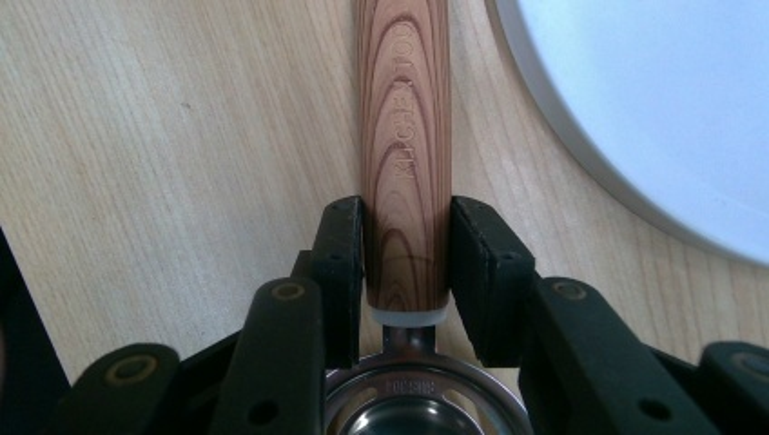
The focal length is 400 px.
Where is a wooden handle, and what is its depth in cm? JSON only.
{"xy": [401, 24], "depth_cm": 9.7}
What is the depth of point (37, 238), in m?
0.113
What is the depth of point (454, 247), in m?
0.092
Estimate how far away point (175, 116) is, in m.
0.109
